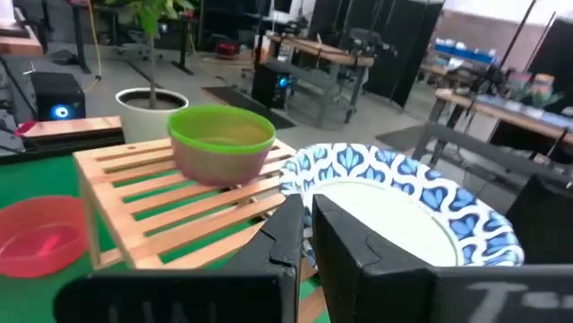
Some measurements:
[request] Which sits further from the lens, the spot at <505, 107> or the spot at <336, 135>?
[reply] the spot at <336, 135>
[request] Which sits further from the lens, the spot at <259, 98> or the spot at <401, 168>?
[reply] the spot at <259, 98>
[request] Which sits further from the lens, the spot at <496, 90> or the spot at <18, 242>?
[reply] the spot at <496, 90>
[request] How far back from the lens is the spot at <367, 206>?
[reply] roughly 26 centimeters
